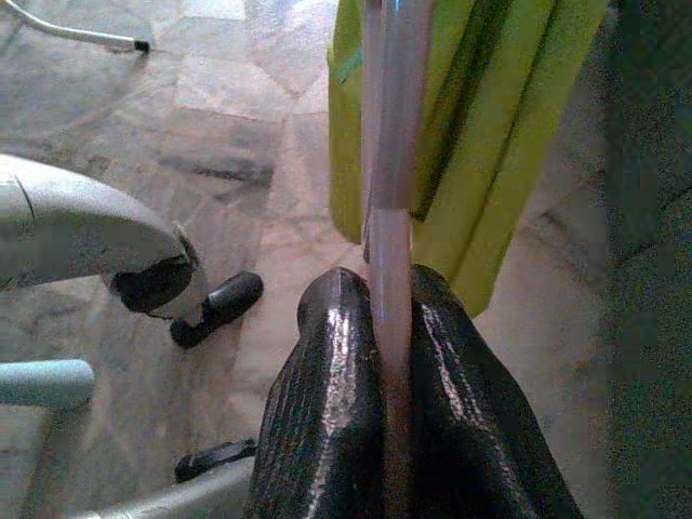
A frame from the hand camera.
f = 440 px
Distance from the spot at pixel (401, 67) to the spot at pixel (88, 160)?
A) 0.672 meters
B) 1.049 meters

B) 1.049 meters

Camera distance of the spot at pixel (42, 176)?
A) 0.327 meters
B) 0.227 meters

A) 0.327 meters

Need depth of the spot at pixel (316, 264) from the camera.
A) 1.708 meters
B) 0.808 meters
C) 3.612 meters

B) 0.808 meters

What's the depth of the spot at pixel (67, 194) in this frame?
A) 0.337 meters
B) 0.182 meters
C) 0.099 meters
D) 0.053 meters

A) 0.337 meters

